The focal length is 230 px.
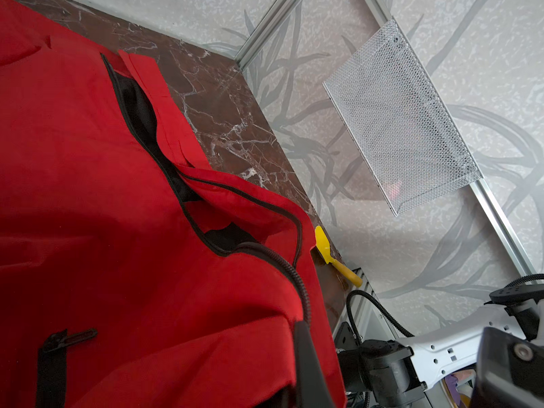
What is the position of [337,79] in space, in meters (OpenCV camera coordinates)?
(0.165, -0.289, 0.555)

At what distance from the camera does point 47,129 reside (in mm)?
253

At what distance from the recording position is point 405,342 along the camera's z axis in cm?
35.5

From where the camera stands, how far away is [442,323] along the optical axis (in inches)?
23.96

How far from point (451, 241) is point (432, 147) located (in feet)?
0.772

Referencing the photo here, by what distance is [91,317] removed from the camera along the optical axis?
0.791 feet

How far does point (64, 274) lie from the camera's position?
0.768 ft

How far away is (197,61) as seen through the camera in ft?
1.842

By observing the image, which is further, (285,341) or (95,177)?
(95,177)

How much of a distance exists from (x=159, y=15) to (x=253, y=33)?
0.268 metres

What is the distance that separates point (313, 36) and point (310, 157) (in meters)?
0.309

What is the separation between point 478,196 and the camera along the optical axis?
475 millimetres

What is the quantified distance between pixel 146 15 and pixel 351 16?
1.559ft

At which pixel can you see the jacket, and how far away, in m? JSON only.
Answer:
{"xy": [72, 177], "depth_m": 0.255}

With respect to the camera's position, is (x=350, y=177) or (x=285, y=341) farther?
(x=350, y=177)

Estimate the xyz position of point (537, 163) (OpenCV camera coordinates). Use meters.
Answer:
(0.561, -0.080, 0.433)

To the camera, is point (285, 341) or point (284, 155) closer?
point (285, 341)

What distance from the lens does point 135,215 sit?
28.6cm
